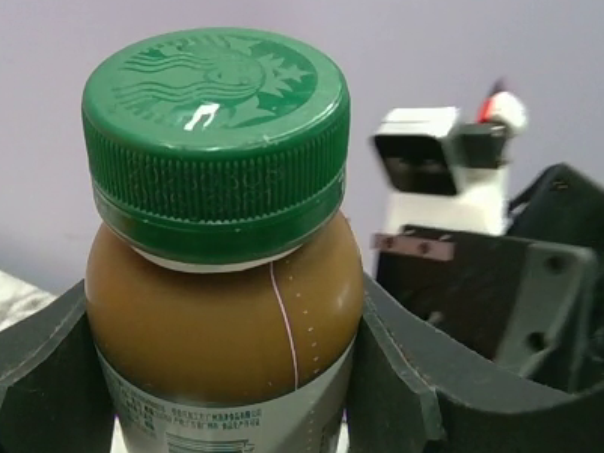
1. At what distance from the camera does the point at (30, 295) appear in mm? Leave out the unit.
813
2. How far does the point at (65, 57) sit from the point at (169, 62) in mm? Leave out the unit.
727
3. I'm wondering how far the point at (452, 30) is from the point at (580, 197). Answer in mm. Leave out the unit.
359
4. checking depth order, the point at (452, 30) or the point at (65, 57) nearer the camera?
point at (452, 30)
